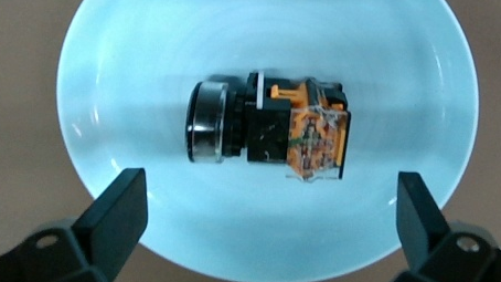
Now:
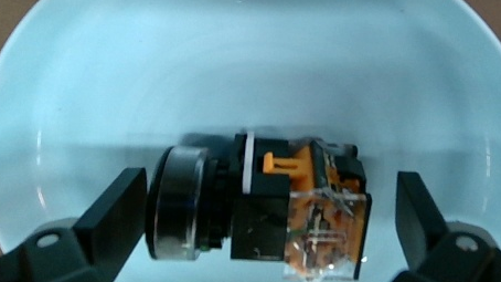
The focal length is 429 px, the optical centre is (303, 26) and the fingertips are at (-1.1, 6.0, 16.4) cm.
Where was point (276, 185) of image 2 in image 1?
[280, 105]
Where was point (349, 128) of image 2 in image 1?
[336, 71]
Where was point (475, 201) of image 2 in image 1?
[432, 128]
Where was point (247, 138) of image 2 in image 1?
[259, 75]
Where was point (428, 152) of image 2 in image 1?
[397, 91]
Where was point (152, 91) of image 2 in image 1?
[185, 41]
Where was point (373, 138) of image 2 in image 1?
[355, 79]
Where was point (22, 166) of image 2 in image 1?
[85, 98]
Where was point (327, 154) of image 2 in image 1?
[319, 88]
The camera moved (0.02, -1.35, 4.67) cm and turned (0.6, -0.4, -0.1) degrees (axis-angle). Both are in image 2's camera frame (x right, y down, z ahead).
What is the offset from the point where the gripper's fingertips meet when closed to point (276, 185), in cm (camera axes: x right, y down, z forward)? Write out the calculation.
In image 1: (280, 105)
Lens distortion: small
With the camera's turn undone = (280, 105) rotated by (-0.6, 0.4, 0.1) degrees = (283, 110)
Disparity in y = 110 - 185 = -75 px
Pixels from centre = 110 - 26 = 84 px
Depth = (focal length × move down - pixels from centre × move ahead) / disparity = (429 × (-1.35) - 84 × 4.67) / (-75) = (-579.15 - 392.28) / (-75) = -971.43 / (-75) = 13.0 cm
Right of the camera = (x - centre x) × depth / focal length = (276 - 303) × 13.0 / 429 = -0.8 cm
Down from the camera = (y - centre y) × depth / focal length = (185 - 26) × 13.0 / 429 = 4.8 cm
Offset = (right, down, depth) - fingertips = (-0.8, 4.8, 13.0) - (-1.1, 6.0, 16.4) = (0.3, -1.2, -3.4) cm
Between the fingers? maybe
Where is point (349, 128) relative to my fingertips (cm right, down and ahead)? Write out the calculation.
In image 1: (336, 71)
Lens distortion: small
With the camera's turn undone = (336, 71) rotated by (-0.6, 0.4, 0.1) degrees = (339, 76)
Disparity in y = 76 - 128 = -52 px
Pixels from centre = 76 - 26 = 50 px
Depth = (focal length × move down - pixels from centre × move ahead) / disparity = (429 × (-1.35) - 50 × 4.67) / (-52) = (-579.15 - 233.5) / (-52) = -812.65 / (-52) = 15.6 cm
Right of the camera = (x - centre x) × depth / focal length = (349 - 303) × 15.6 / 429 = 1.7 cm
Down from the camera = (y - centre y) × depth / focal length = (128 - 26) × 15.6 / 429 = 3.7 cm
Offset = (right, down, depth) - fingertips = (1.7, 3.7, 15.6) - (-1.1, 6.0, 16.4) = (2.8, -2.3, -0.8) cm
Between the fingers? no
